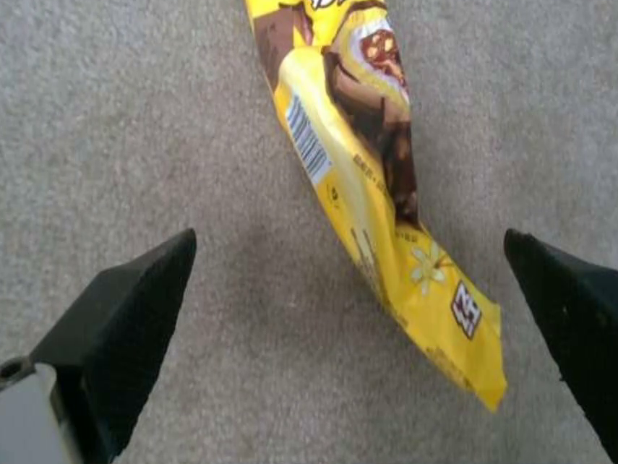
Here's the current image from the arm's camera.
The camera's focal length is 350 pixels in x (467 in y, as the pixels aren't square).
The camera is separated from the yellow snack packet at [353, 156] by 0.154 meters.
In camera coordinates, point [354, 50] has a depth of 0.160 meters.
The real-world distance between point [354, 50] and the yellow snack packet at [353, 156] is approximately 0.038 meters.
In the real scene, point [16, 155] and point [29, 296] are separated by 0.052 meters, point to point.
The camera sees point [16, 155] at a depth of 0.172 meters.
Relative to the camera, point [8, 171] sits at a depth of 0.171 meters.
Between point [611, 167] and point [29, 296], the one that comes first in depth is point [29, 296].
